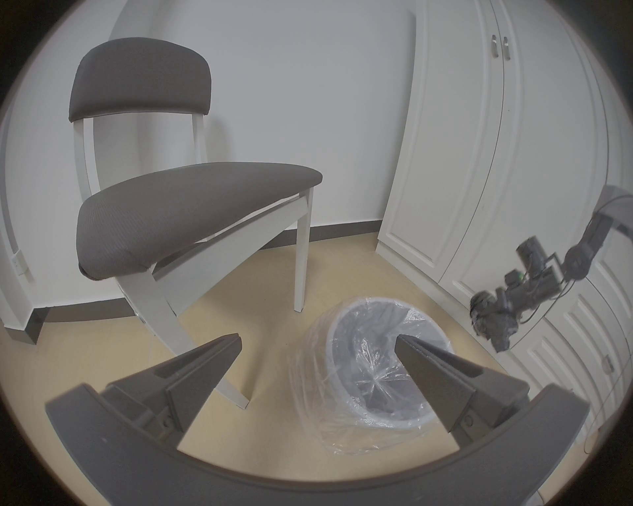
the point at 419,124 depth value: 0.533 m.
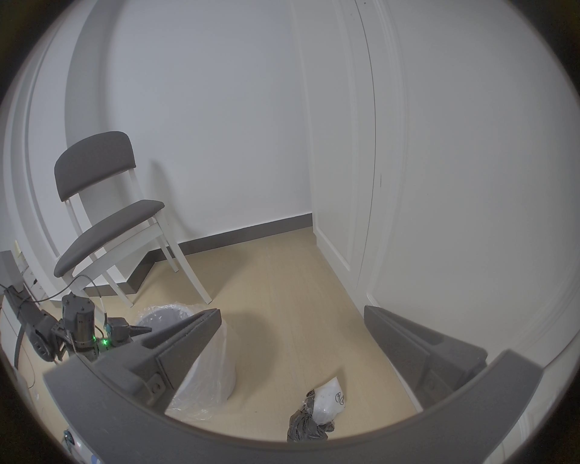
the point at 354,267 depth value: 0.436 m.
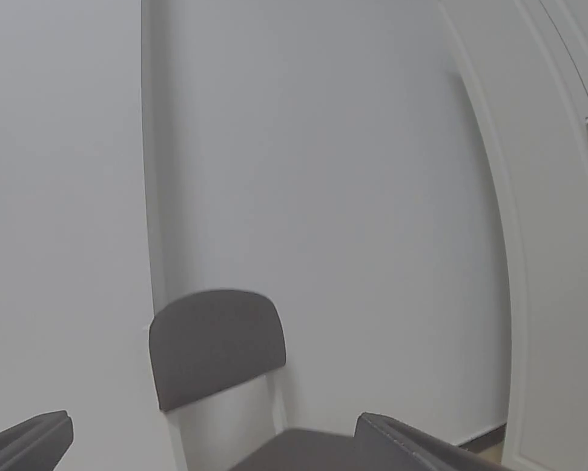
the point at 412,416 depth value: 1.003 m.
